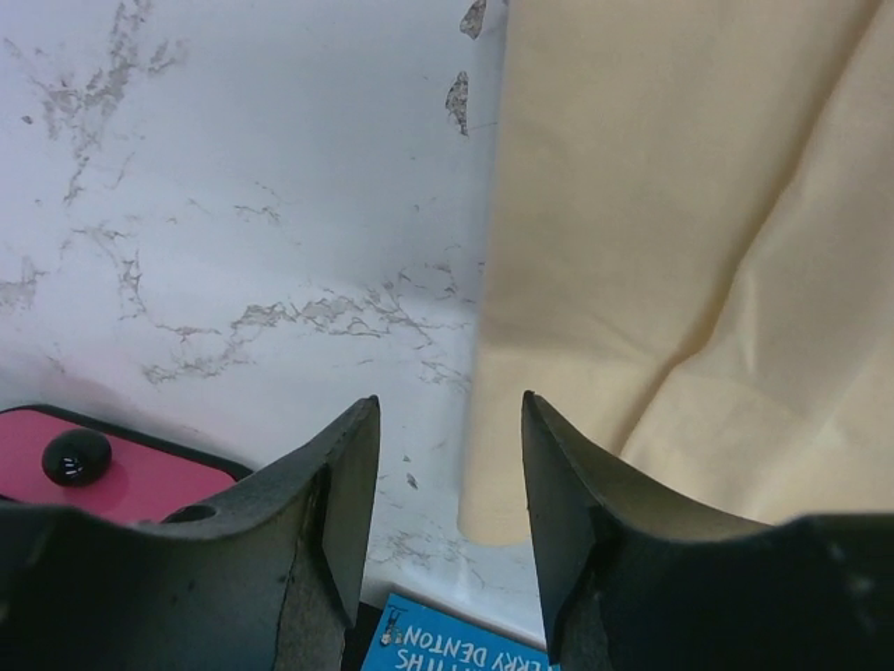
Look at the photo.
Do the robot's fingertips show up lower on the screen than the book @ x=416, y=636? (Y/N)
N

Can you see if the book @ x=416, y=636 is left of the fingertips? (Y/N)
Y

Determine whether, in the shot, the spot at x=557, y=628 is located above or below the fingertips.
below

